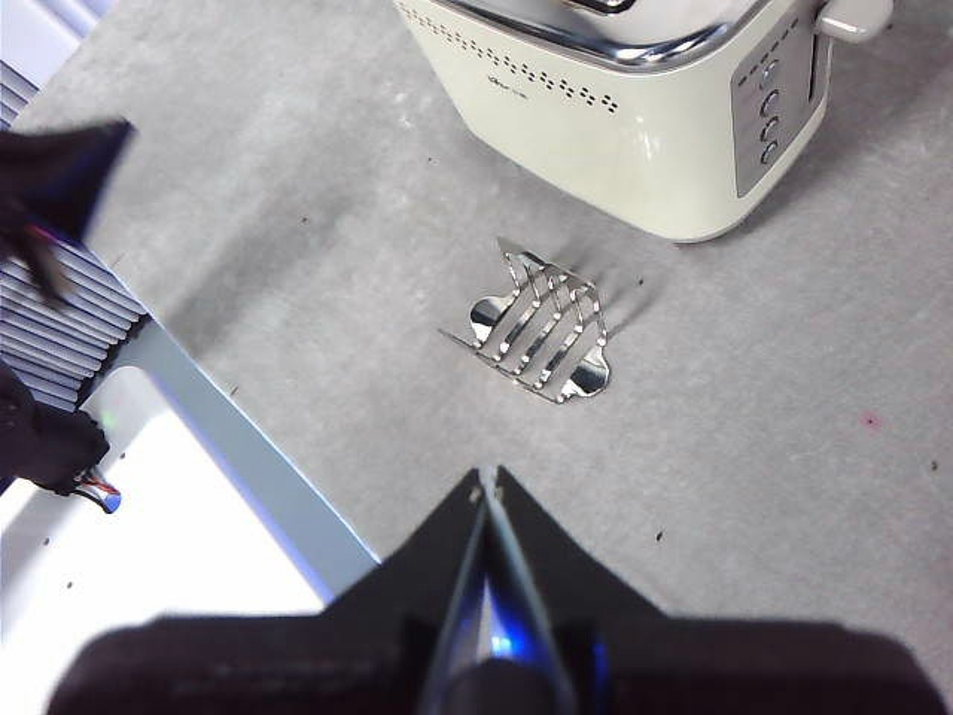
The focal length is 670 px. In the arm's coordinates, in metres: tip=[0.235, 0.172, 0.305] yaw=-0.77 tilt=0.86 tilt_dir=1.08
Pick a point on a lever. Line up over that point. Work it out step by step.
Lever: at (858, 29)
Where the gripper would land: (643, 624)
Offset right in the picture ≈ 0.132 m
Offset up in the picture ≈ 0.242 m
Picture right, in the arm's axes = (cos(yaw), sin(yaw)) = (cos(-0.77), sin(-0.77)) = (0.718, -0.696)
Picture up, in the arm's axes = (-sin(yaw), cos(yaw)) = (0.696, 0.718)
Move = offset right · picture right + offset up · picture up = 0.132 · (0.718, -0.696) + 0.242 · (0.696, 0.718) = (0.263, 0.082) m
New position = tip + move = (0.235, 0.172) + (0.263, 0.082) = (0.498, 0.254) m
Distance to move = √(0.263² + 0.082²) = 0.275 m
Lined up to begin with (within 0.02 m)? 0.275 ≥ 0.02, so no
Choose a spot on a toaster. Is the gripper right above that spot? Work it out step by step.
Toaster: at (666, 112)
Where the gripper would land: (643, 624)
Offset right in the picture ≈ 0.044 m
Offset up in the picture ≈ 0.213 m
Picture right, in the arm's axes = (cos(yaw), sin(yaw)) = (cos(-0.77), sin(-0.77)) = (0.718, -0.696)
Picture up, in the arm's axes = (-sin(yaw), cos(yaw)) = (0.696, 0.718)
Move = offset right · picture right + offset up · picture up = 0.044 · (0.718, -0.696) + 0.213 · (0.696, 0.718) = (0.180, 0.122) m
New position = tip + move = (0.235, 0.172) + (0.180, 0.122) = (0.415, 0.294) m
Distance to move = √(0.180² + 0.122²) = 0.217 m
Lined up (within 0.02 m)? 0.217 ≥ 0.02, so no
